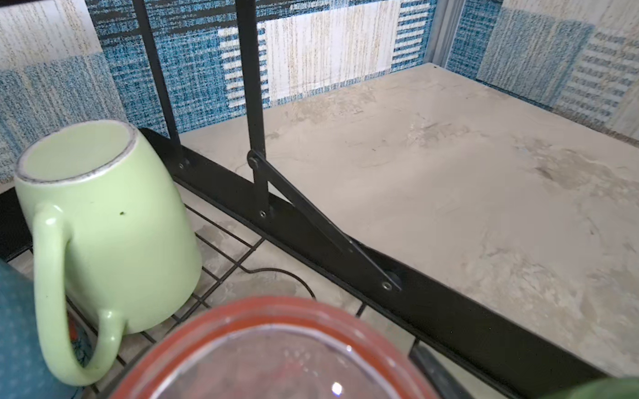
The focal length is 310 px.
How far is the point at (37, 23) away from the point at (439, 170)? Give it in inches.
Answer: 17.7
How far is the point at (603, 45) away from the point at (348, 237)? Give it in inches.
Answer: 18.7
How far is the point at (598, 336) away from the point at (355, 111)? Give it in inches.
Answer: 13.0
Is the point at (37, 23) in front of the point at (603, 45), as seen from the camera?
Answer: Yes.
depth of the point at (598, 336)
Give it in inches.
Answer: 9.2
The point at (364, 246) vs the point at (439, 170): is the first one farther from the camera?
Answer: No.
